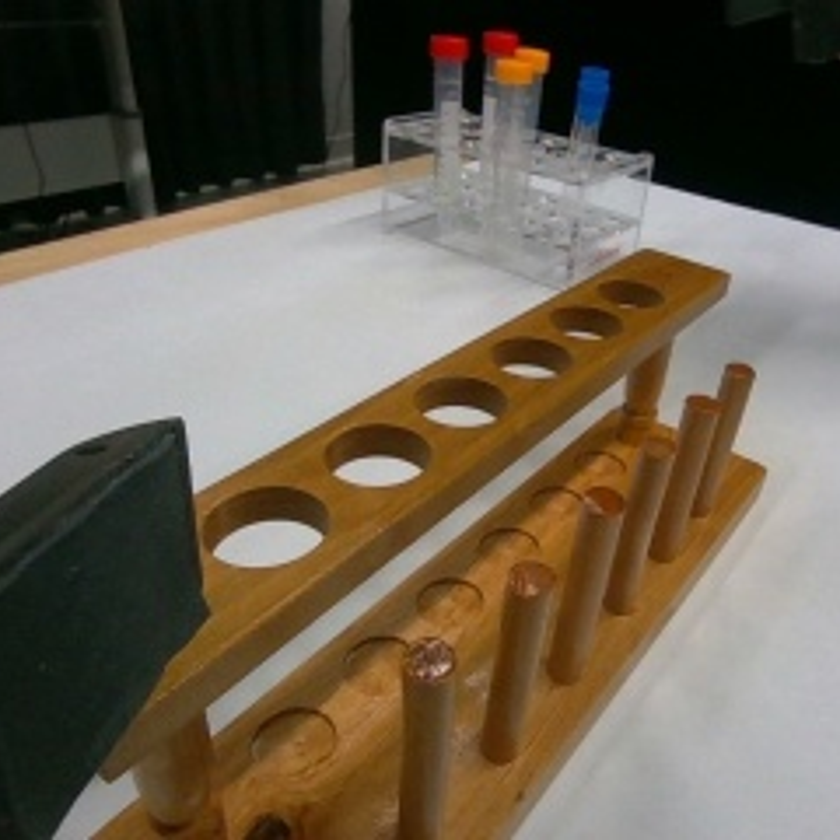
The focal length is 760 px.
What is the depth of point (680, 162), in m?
1.10
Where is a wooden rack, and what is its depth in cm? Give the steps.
Location: (456, 435)
Opposite edges: (336, 416), (543, 786)
Size in the image = sqrt((543 - 336)^2 + (786 - 416)^2) = 424 px
Actual size ≈ 9.9 cm
Distance = focal length * actual size / size in the image = 760 * 9.9 / 424 = 17.7 cm
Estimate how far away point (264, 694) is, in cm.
19.1
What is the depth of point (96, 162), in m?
1.76
